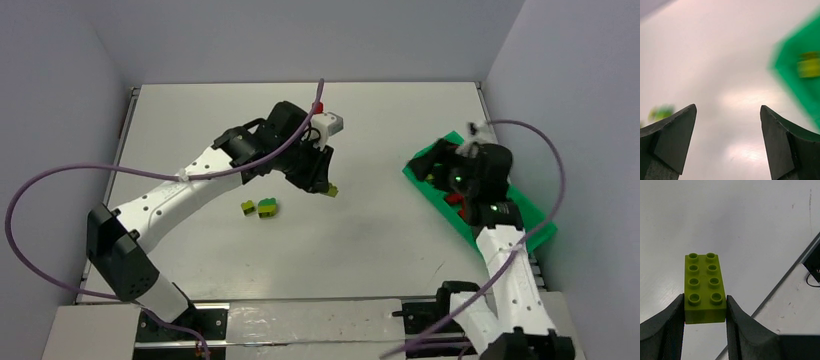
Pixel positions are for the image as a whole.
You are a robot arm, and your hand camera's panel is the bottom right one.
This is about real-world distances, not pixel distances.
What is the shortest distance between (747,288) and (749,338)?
32.5cm

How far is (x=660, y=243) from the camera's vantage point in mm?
314

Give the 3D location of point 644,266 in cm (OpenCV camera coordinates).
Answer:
(-14.6, -0.7, 30.9)

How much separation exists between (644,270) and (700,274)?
0.192 metres

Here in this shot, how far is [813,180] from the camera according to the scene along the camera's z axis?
412mm

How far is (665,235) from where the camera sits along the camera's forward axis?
0.315 meters

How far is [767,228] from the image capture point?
38.7 centimetres

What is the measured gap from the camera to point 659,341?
2.76 inches

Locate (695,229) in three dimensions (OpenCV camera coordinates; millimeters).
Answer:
(-62, -72, 333)

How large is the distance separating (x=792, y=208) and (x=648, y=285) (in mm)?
324

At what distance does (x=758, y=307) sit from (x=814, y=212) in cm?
24.0

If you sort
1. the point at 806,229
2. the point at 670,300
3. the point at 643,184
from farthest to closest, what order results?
the point at 806,229
the point at 670,300
the point at 643,184

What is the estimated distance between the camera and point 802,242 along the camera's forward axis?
0.426 meters

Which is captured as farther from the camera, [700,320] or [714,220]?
[714,220]

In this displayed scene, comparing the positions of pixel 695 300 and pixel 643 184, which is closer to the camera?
pixel 695 300

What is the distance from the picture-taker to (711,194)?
13.19 inches

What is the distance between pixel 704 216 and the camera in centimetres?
33.6
